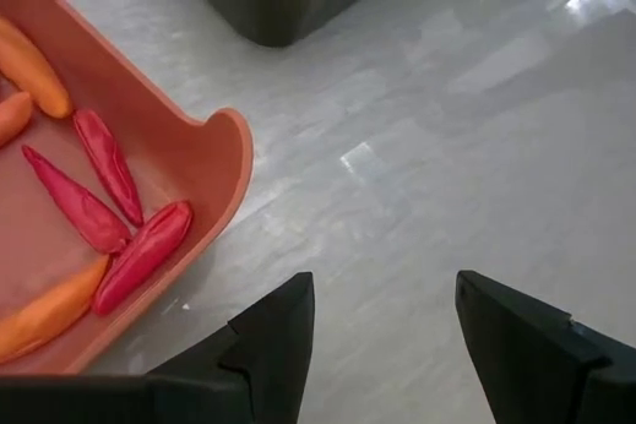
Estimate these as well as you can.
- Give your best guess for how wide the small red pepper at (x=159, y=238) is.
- 1.4 centimetres.
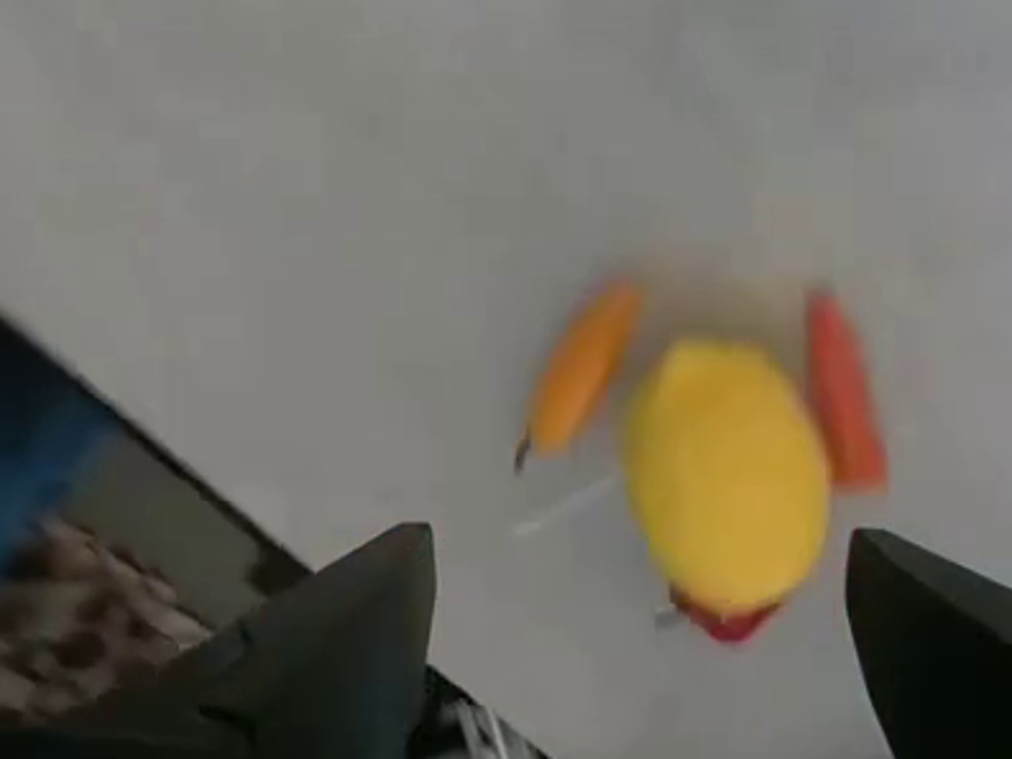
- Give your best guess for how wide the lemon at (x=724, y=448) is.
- 4.5 centimetres.
